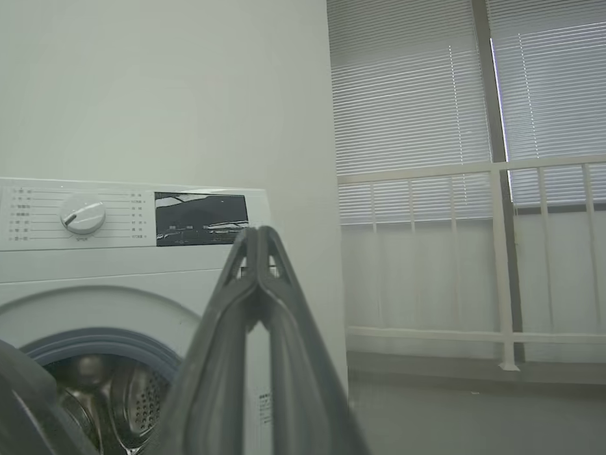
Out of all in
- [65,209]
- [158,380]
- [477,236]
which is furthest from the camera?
[477,236]

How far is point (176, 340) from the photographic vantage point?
473mm

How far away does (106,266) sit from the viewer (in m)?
0.41

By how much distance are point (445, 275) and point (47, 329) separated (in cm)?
192.8

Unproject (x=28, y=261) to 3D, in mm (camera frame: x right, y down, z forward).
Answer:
(-346, 44, 358)

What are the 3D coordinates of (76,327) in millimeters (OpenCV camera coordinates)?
(-302, 136, 391)

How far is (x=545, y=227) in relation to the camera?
179.2 centimetres

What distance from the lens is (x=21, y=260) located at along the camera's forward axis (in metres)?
0.35

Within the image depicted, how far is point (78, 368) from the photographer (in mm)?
397

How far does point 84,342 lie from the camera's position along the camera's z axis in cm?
39.7

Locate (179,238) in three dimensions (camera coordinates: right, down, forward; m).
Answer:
(-0.191, 0.017, 0.473)

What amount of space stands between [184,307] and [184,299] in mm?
14

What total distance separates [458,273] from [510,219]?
39.7cm

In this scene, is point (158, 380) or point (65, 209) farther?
point (158, 380)

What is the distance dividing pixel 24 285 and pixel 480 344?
2111 millimetres

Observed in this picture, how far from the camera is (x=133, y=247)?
1.422ft

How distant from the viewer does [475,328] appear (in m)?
1.91

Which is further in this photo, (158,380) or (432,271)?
(432,271)

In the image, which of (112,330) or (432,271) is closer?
(112,330)

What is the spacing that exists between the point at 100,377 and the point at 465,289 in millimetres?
1905

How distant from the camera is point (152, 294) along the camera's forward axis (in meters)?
0.44

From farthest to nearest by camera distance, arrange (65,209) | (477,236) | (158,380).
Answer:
1. (477,236)
2. (158,380)
3. (65,209)

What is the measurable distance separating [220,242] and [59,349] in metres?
0.26
